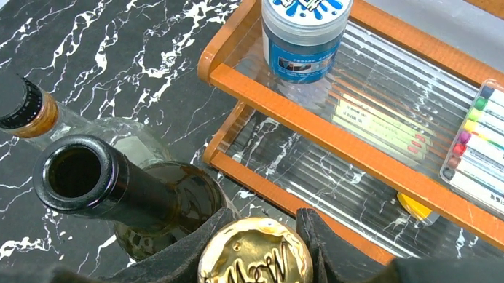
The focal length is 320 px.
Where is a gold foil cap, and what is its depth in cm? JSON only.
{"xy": [256, 263], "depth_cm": 7.9}
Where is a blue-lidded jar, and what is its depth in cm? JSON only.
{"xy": [304, 23], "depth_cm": 20.9}
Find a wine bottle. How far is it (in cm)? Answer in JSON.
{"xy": [15, 105], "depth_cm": 15.4}
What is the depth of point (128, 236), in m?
0.194
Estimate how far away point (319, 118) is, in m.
0.261
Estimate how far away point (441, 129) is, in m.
0.268
